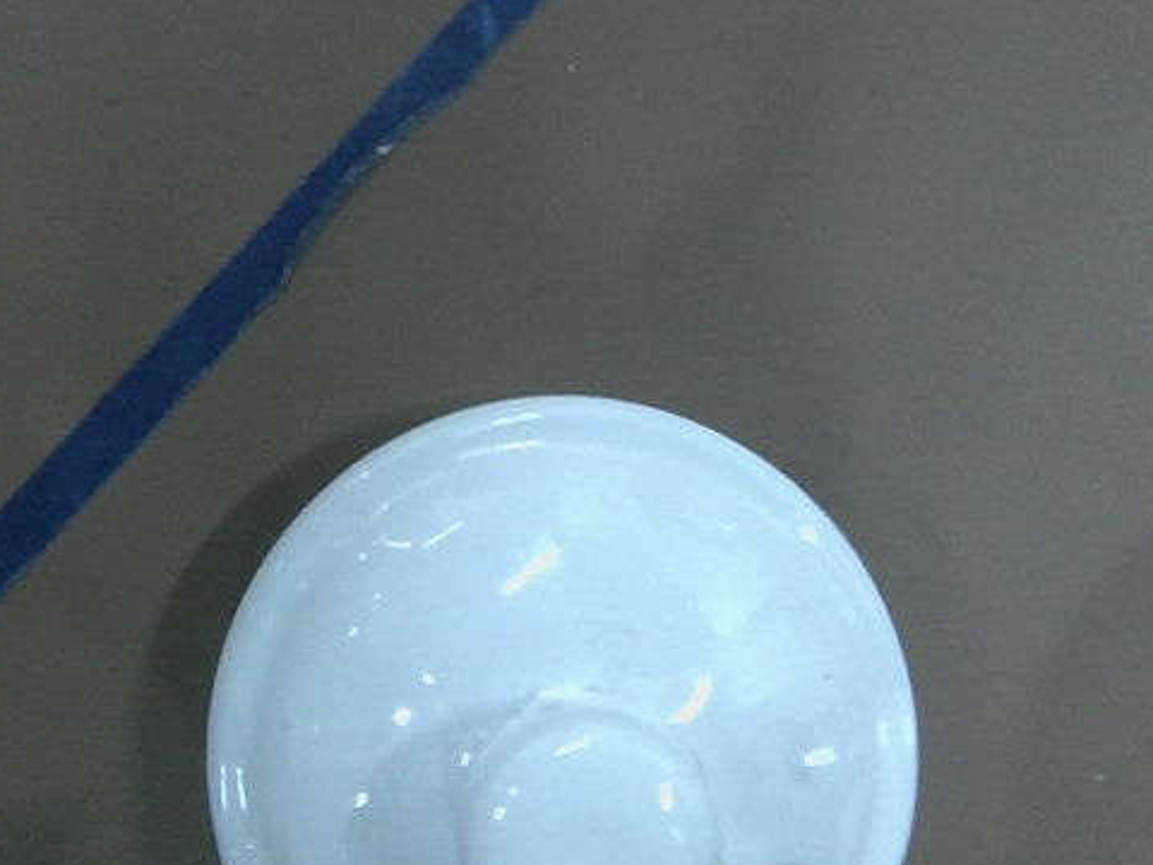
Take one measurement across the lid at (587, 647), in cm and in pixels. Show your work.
Real span ≈ 10.4 cm
Endpoints: (224, 647), (899, 647)
Span in pixels = 899 - 224 = 675 px
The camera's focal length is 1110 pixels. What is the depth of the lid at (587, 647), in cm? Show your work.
Depth = focal length * real span / span in pixels = 1110 * 10.4 / 675 = 17.1 cm
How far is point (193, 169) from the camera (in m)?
0.186
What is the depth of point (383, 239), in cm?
18.5
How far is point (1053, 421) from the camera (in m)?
0.184
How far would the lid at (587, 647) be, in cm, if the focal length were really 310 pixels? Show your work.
Depth = focal length * real span / span in pixels = 310 * 10.4 / 675 = 4.8 cm
